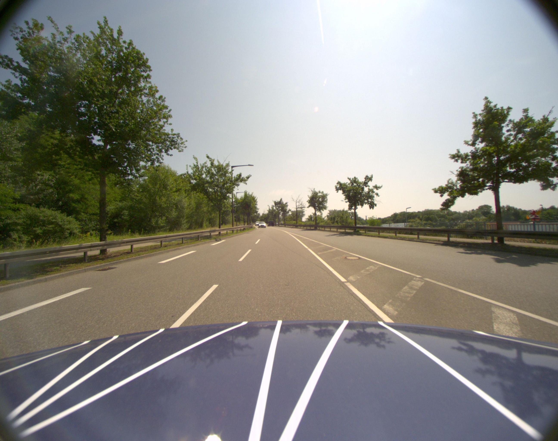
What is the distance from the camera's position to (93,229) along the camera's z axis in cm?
1684

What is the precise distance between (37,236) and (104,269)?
29.2ft

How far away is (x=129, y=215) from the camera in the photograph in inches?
756

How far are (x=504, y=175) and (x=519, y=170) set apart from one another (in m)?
0.75

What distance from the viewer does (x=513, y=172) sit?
8.87m

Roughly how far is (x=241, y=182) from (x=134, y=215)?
10.4 metres

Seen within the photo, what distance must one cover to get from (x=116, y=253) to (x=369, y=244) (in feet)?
48.1

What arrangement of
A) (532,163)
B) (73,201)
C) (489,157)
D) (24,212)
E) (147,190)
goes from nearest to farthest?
(532,163), (489,157), (24,212), (73,201), (147,190)

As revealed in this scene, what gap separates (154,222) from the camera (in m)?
19.1

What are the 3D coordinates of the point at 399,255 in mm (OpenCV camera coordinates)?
(5245, 1449, 8574)

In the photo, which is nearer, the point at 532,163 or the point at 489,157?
the point at 532,163

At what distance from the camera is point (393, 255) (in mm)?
8861

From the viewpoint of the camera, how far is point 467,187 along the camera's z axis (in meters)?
10.2

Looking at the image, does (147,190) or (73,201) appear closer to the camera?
(73,201)

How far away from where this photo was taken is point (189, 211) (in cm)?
2577

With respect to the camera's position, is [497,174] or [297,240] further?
[297,240]

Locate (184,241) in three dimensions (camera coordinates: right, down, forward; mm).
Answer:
(-7807, 1511, 16046)

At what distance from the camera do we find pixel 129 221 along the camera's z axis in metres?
19.2

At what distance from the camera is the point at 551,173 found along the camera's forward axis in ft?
26.0

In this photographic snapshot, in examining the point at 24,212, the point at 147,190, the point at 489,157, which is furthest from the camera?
the point at 147,190

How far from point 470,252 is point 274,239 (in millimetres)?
12642

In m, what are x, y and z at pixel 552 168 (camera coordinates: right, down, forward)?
(10.99, -2.17, 7.92)

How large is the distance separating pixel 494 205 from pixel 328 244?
822 centimetres
